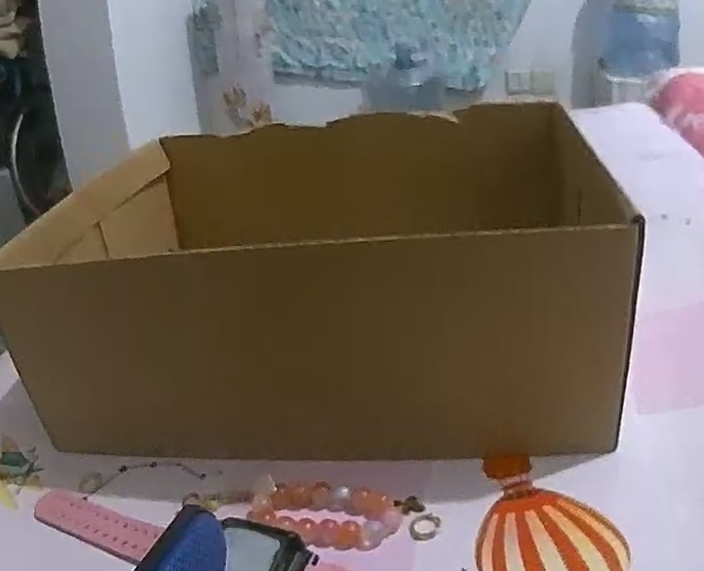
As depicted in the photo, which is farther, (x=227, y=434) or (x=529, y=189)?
(x=529, y=189)

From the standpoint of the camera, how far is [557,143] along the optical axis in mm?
403

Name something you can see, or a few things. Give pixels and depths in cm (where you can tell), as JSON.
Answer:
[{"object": "open cardboard box", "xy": [321, 301], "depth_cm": 24.9}, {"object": "orange bead bracelet", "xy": [326, 512]}, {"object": "small ring", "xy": [424, 529]}]

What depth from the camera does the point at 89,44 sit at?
5.737ft

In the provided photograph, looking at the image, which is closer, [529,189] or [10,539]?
[10,539]

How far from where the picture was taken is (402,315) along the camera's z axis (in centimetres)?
24.6

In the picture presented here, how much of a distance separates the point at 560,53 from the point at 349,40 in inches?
29.39

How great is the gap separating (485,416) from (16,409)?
12.16 inches

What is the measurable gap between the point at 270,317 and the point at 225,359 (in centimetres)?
3.3

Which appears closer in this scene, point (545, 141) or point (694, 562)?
point (694, 562)

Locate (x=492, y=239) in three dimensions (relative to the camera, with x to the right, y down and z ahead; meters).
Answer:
(0.050, -0.017, 0.224)

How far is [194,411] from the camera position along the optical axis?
0.962 feet

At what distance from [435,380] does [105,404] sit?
0.556ft

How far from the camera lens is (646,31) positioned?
1.724 metres

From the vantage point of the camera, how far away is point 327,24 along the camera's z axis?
7.028ft

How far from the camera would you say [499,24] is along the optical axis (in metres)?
2.023

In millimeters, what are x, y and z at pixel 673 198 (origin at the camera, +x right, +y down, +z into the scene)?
(280, -82, 504)

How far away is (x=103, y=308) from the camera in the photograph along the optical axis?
10.66 inches
